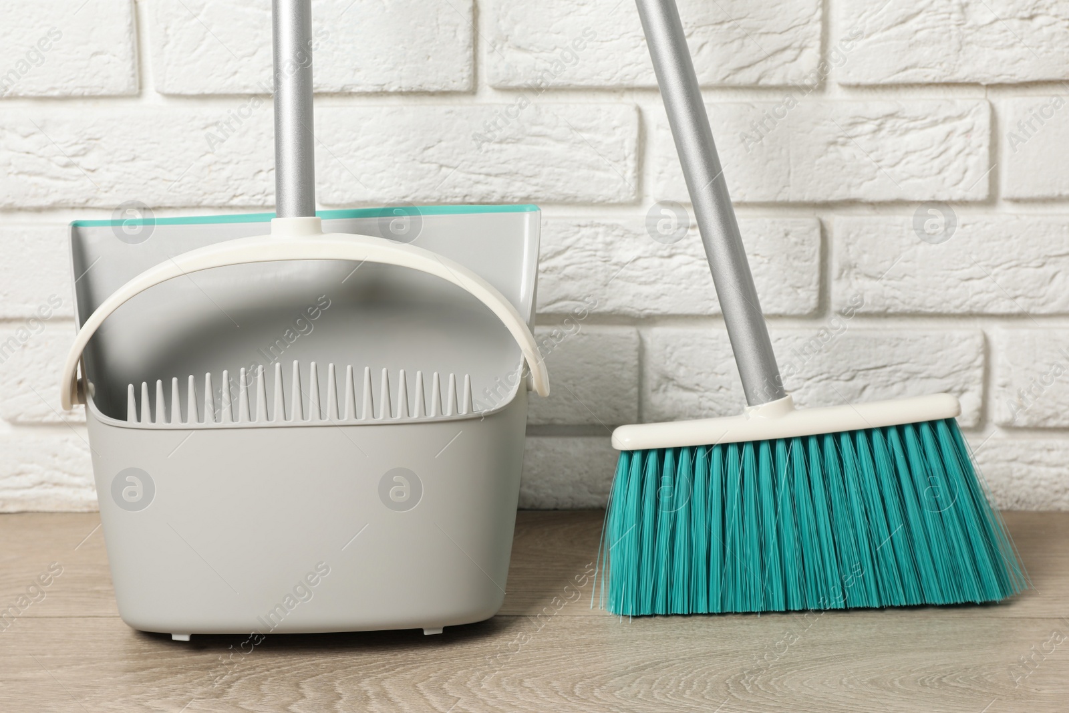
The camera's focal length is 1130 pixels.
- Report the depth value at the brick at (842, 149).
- 84.5 cm
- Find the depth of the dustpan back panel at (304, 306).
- 71.9 cm
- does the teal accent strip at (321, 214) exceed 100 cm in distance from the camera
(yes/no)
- no
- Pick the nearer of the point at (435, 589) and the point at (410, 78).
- the point at (435, 589)
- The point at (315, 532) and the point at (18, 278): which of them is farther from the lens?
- the point at (18, 278)
